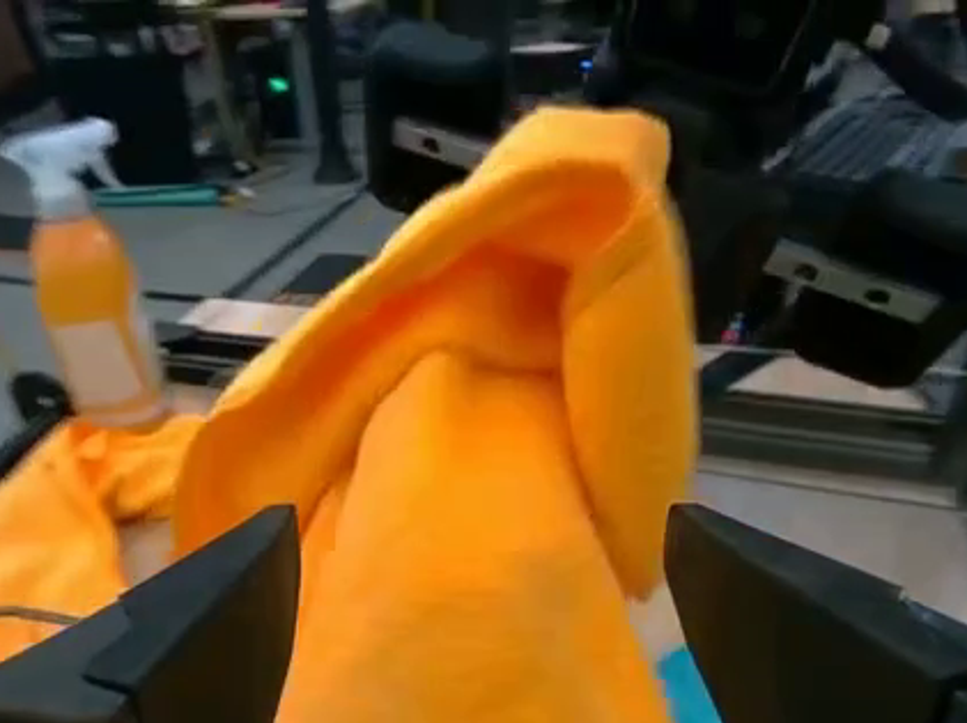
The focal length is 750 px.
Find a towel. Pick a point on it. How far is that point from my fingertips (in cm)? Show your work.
Where the fingertips would meet: pixel (484, 550), depth ≈ 11.0 cm
Towel: pixel (462, 416), depth ≈ 14.3 cm
Forward = object depth - fingertip depth = 14.3 - 11.0 = 3.3 cm
Right of the fingertips ≈ -0.1 cm
Down from the fingertips ≈ -2.0 cm
Total distance = √(forward² + right² + down²) = √(3.3² + (-0.1)² + (-2.0)²) = 3.9 cm
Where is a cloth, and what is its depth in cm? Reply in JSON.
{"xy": [24, 554], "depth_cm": 50.5}
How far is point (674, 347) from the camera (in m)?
0.134
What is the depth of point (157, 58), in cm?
394.4
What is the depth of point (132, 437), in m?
0.636
